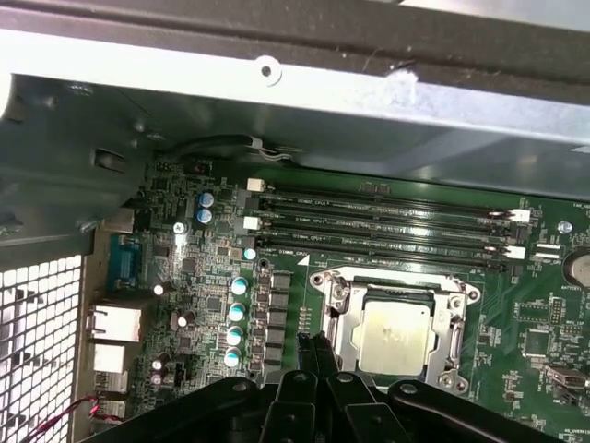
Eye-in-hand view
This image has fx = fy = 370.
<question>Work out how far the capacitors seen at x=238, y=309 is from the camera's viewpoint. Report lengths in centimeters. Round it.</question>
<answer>About 21 cm</answer>
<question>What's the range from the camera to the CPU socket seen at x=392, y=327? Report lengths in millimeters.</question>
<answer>About 212 mm</answer>
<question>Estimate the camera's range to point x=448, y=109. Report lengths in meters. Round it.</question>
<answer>About 0.06 m</answer>
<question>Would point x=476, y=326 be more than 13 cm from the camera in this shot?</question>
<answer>Yes</answer>
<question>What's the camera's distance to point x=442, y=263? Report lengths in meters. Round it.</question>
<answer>About 0.22 m</answer>
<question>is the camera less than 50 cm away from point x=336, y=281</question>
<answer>Yes</answer>
